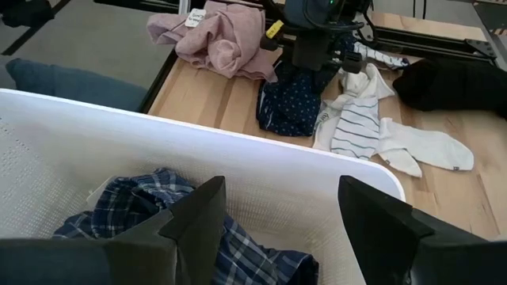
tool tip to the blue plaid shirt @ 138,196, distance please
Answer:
20.8 centimetres
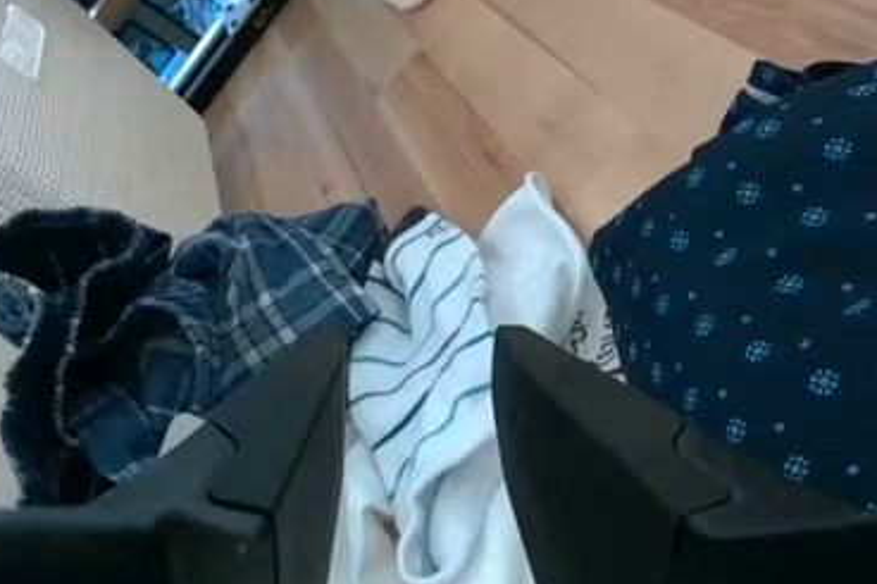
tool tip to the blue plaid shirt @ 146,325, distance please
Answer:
21.0 centimetres
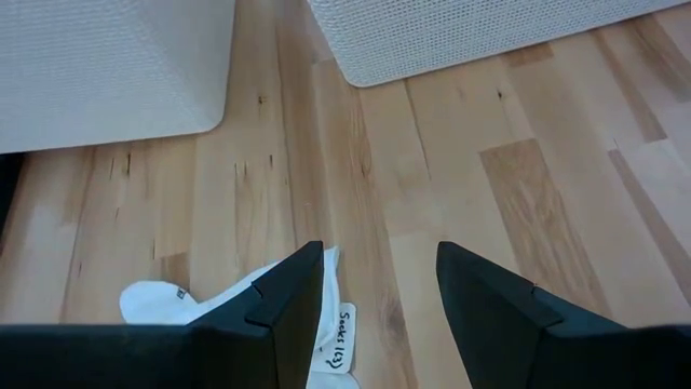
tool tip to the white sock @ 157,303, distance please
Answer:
26.0 centimetres
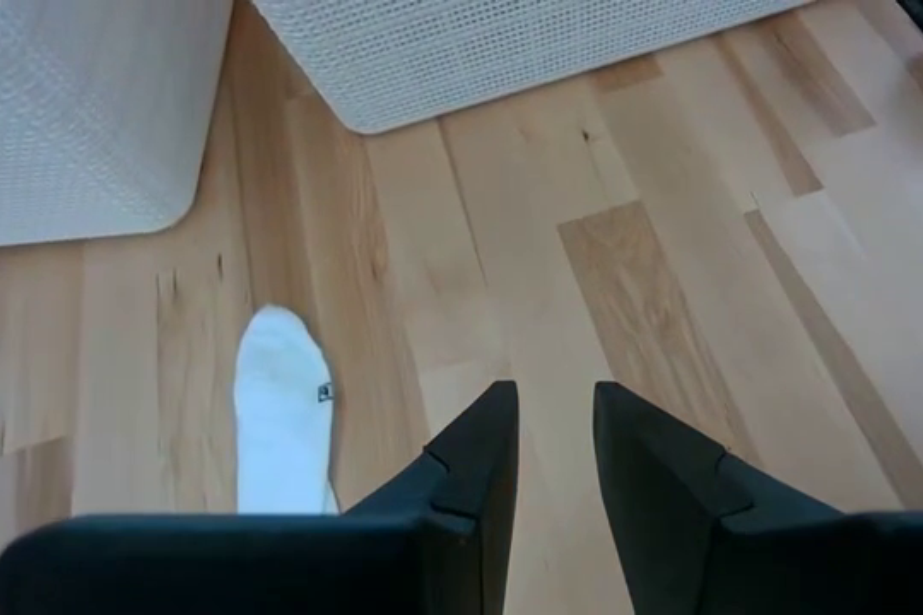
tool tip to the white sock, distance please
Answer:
19.4 centimetres
